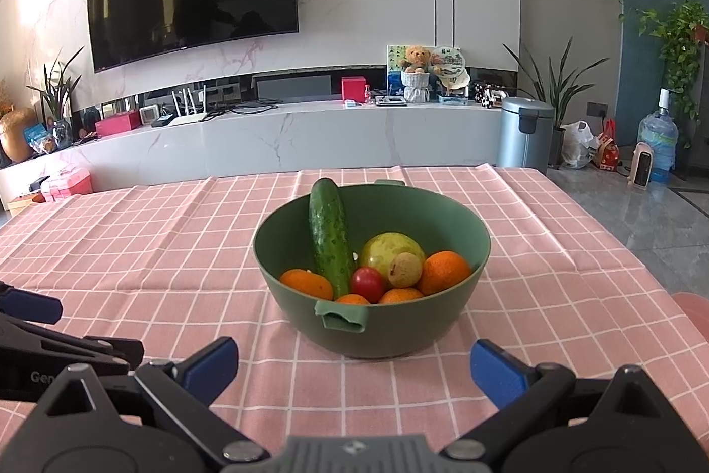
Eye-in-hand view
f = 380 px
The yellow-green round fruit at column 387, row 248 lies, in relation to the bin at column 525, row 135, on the left side of it in the image.
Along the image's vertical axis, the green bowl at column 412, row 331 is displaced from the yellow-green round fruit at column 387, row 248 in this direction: down.
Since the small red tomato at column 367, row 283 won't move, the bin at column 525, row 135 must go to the left in the image to meet it.
